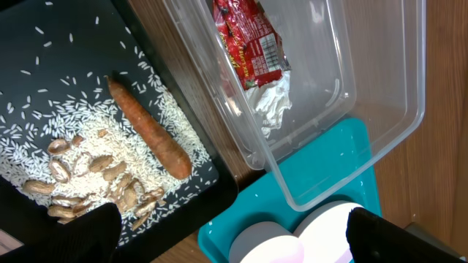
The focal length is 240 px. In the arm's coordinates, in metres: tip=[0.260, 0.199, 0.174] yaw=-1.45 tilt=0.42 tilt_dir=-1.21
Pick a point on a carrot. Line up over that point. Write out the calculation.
Carrot: pixel (150, 128)
Going straight down, the gripper lands at: (166, 108)
Error right in the picture ≈ -0.020 m
Error up in the picture ≈ -0.016 m
Picture right, in the arm's axes = (cos(yaw), sin(yaw)) = (cos(-1.45), sin(-1.45)) = (0.121, -0.993)
Picture up, in the arm's axes = (-sin(yaw), cos(yaw)) = (0.993, 0.121)
Move = error right * picture right + error up * picture up = -0.020 * (0.121, -0.993) + (-0.016) * (0.993, 0.121) = (-0.018, 0.018) m
New position = tip + move = (0.260, 0.199) + (-0.018, 0.018) = (0.242, 0.217) m
Distance to move = sqrt((-0.018)^2 + 0.018^2) = 0.025 m
Lined up before the move (within 0.02 m)? 0.025 >= 0.02, so no
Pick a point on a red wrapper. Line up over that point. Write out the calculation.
Red wrapper: pixel (248, 37)
Going straight down, the gripper lands at: (166, 108)
Error right in the picture ≈ 0.075 m
Error up in the picture ≈ 0.070 m
Picture right, in the arm's axes = (cos(yaw), sin(yaw)) = (cos(-1.45), sin(-1.45)) = (0.121, -0.993)
Picture up, in the arm's axes = (-sin(yaw), cos(yaw)) = (0.993, 0.121)
Move = error right * picture right + error up * picture up = 0.075 * (0.121, -0.993) + 0.070 * (0.993, 0.121) = (0.079, -0.066) m
New position = tip + move = (0.260, 0.199) + (0.079, -0.066) = (0.339, 0.133) m
Distance to move = sqrt(0.079^2 + (-0.066)^2) = 0.103 m
Lined up before the move (within 0.02 m)? 0.103 >= 0.02, so no
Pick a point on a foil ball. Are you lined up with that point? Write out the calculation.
Foil ball: pixel (272, 102)
Going straight down, the gripper lands at: (166, 108)
Error right in the picture ≈ 0.104 m
Error up in the picture ≈ 0.007 m
Picture right, in the arm's axes = (cos(yaw), sin(yaw)) = (cos(-1.45), sin(-1.45)) = (0.121, -0.993)
Picture up, in the arm's axes = (-sin(yaw), cos(yaw)) = (0.993, 0.121)
Move = error right * picture right + error up * picture up = 0.104 * (0.121, -0.993) + 0.007 * (0.993, 0.121) = (0.020, -0.102) m
New position = tip + move = (0.260, 0.199) + (0.020, -0.102) = (0.280, 0.097) m
Distance to move = sqrt(0.020^2 + (-0.102)^2) = 0.104 m
Lined up (within 0.02 m)? 0.104 >= 0.02, so no
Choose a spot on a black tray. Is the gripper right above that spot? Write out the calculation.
Black tray: pixel (44, 44)
Going straight down, the gripper lands at: (166, 108)
Error right in the picture ≈ -0.094 m
Error up in the picture ≈ 0.063 m
Picture right, in the arm's axes = (cos(yaw), sin(yaw)) = (cos(-1.45), sin(-1.45)) = (0.121, -0.993)
Picture up, in the arm's axes = (-sin(yaw), cos(yaw)) = (0.993, 0.121)
Move = error right * picture right + error up * picture up = -0.094 * (0.121, -0.993) + 0.063 * (0.993, 0.121) = (0.051, 0.101) m
New position = tip + move = (0.260, 0.199) + (0.051, 0.101) = (0.311, 0.300) m
Distance to move = sqrt(0.051^2 + 0.101^2) = 0.113 m
Lined up (within 0.02 m)? 0.113 >= 0.02, so no
